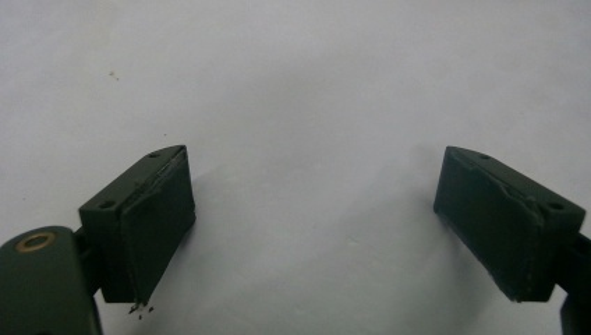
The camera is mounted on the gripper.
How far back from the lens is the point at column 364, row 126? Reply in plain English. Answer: Maybe 11.7 cm.
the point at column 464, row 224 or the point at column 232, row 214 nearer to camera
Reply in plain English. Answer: Looks like the point at column 464, row 224.
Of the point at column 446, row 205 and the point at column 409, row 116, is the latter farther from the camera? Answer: yes
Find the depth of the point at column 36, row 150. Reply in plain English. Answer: Maybe 10.9 cm.
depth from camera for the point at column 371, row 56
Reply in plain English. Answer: Around 13.1 cm.
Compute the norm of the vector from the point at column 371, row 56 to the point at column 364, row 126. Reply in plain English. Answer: Best guess: 3.6 cm.
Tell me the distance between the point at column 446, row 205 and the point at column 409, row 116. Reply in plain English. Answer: 4.3 cm or so.
